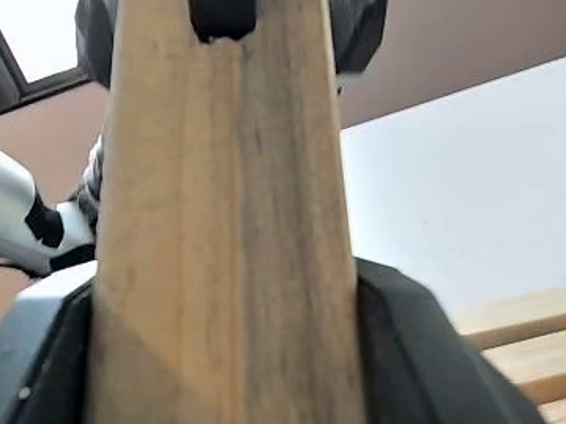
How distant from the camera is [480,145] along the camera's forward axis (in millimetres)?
618

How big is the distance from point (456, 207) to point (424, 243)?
0.07 metres

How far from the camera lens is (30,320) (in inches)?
2.71

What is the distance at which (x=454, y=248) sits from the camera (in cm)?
44.5

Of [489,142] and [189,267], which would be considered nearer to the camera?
[189,267]

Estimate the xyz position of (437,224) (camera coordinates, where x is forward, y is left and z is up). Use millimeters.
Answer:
(488, -152, -13)

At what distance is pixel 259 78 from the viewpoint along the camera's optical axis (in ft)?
0.32

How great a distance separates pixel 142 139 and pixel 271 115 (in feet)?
0.08

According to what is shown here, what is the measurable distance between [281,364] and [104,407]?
2.8 centimetres

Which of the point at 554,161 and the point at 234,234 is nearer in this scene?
the point at 234,234

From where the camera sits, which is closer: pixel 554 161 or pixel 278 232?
pixel 278 232

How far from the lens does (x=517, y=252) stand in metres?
0.41

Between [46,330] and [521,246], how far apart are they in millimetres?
423

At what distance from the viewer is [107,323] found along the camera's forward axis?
0.250ft

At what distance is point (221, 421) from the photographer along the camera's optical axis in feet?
0.23

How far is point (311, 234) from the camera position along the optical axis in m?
0.09

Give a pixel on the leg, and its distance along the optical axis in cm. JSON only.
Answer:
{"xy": [219, 308], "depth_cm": 7.8}

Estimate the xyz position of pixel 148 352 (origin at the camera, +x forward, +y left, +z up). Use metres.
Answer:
(0.074, 0.022, -0.023)
